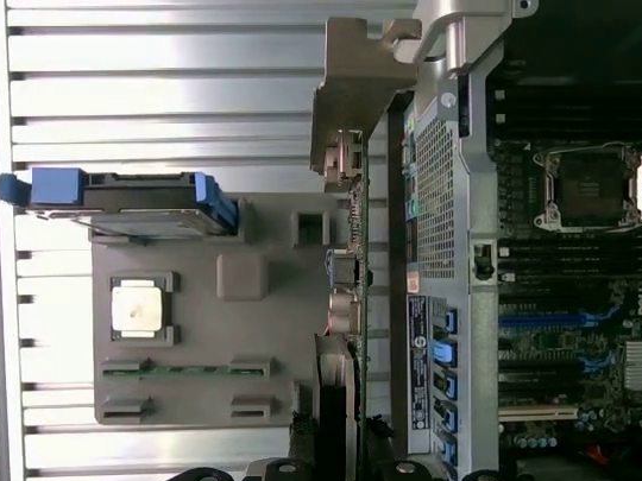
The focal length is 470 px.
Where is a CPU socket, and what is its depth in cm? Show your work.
Pixel: (591, 181)
Edge pixels: (545, 187), (636, 187)
Span in the image = 636 - 545 = 91 px
Physical span ≈ 8.2 cm
Distance = focal length * physical span / span in the image = 470 * 8.2 / 91 = 42.4 cm
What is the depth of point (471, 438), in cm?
26.8
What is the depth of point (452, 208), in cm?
29.5
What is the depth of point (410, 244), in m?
0.40
